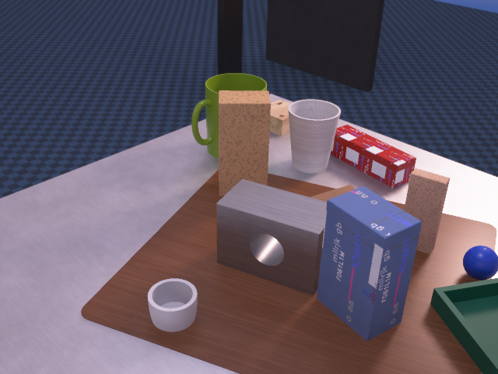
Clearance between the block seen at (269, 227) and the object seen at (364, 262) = 6 mm
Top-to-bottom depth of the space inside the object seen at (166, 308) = 27 mm
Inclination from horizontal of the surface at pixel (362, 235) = 90 degrees
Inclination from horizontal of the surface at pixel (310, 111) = 83 degrees
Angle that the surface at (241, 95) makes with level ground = 0 degrees
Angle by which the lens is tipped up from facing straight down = 59 degrees
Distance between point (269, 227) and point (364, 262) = 120 mm
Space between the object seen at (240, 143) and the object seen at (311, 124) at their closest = 51 mm
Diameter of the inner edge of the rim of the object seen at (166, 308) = 42 mm
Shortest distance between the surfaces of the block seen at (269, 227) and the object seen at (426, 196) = 99 mm
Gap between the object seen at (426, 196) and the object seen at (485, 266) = 40 mm
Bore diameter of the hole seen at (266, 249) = 42 mm
